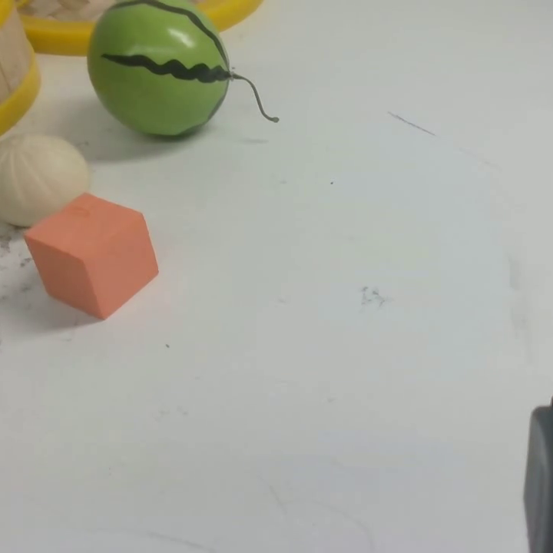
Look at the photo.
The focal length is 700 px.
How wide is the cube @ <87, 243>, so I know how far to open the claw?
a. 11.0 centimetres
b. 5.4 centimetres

b

